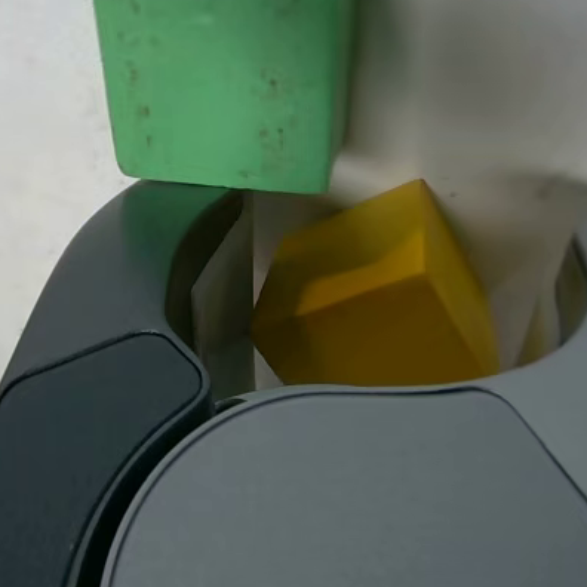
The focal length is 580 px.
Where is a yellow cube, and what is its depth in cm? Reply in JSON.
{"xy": [372, 300], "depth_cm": 11.0}
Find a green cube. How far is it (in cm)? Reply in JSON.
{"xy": [227, 24], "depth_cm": 8.9}
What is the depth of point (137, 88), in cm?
9.7
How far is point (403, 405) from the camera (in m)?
0.06
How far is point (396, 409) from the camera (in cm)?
6.1
